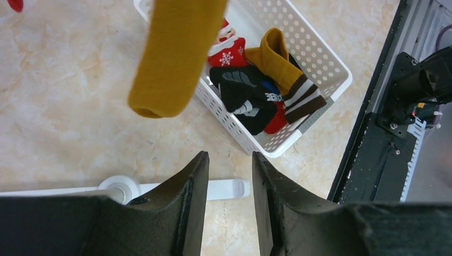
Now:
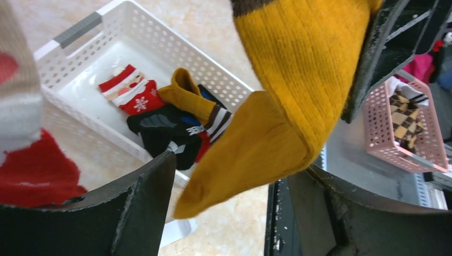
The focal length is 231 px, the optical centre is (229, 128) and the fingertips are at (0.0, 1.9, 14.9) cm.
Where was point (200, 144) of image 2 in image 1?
[274, 113]
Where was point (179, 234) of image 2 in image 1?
[231, 194]
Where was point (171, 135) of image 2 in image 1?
[249, 93]
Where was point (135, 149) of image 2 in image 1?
[212, 99]
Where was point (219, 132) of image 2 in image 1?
[298, 106]
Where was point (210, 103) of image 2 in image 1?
[298, 71]
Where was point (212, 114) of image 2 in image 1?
[296, 85]
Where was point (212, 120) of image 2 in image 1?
[293, 91]
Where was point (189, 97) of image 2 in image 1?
[277, 61]
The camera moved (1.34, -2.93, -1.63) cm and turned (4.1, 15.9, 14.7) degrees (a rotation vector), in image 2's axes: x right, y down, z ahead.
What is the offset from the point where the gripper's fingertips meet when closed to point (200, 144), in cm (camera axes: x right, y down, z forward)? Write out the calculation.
Match in image 1: (274, 113)
Lens distortion: small
With the camera's turn undone = (274, 113) rotated by (-4.1, -15.9, -14.7) degrees = (207, 127)
Disparity in y = 127 − 144 = -17 px
Pixels from centre = 127 − 128 = -1 px
Depth = (focal length × move down − pixels from centre × move ahead) / disparity = (231 × (-2.93) − (-1) × (-1.63)) / (-17) = (-676.83 − 1.63) / (-17) = -678.46 / (-17) = 39.9 cm
Right of the camera = (x − centre x) × depth / focal length = (200 − 229) × 39.9 / 231 = -5.0 cm
Down from the camera = (y − centre y) × depth / focal length = (144 − 128) × 39.9 / 231 = 2.8 cm
From the fingertips = (right, down, depth) − fingertips = (-5.0, 2.8, 39.9) − (0.0, 1.9, 14.9) = (-5.0, 0.9, 25.0) cm
If I closed now, would that point be between the fingertips? no
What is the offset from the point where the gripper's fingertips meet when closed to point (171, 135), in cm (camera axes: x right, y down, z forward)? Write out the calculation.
Match in image 1: (249, 93)
Lens distortion: small
With the camera's turn undone = (249, 93) rotated by (-4.1, -15.9, -14.7) degrees = (177, 114)
Disparity in y = 114 − 135 = -21 px
Pixels from centre = 114 − 128 = -14 px
Depth = (focal length × move down − pixels from centre × move ahead) / disparity = (231 × (-2.93) − (-14) × (-1.63)) / (-21) = (-676.83 − 22.82) / (-21) = -699.65 / (-21) = 33.3 cm
Right of the camera = (x − centre x) × depth / focal length = (171 − 229) × 33.3 / 231 = -8.4 cm
Down from the camera = (y − centre y) × depth / focal length = (135 − 128) × 33.3 / 231 = 1.0 cm
From the fingertips = (right, down, depth) − fingertips = (-8.4, 1.0, 33.3) − (0.0, 1.9, 14.9) = (-8.4, -0.9, 18.4) cm
If I closed now, would that point be between the fingertips? no
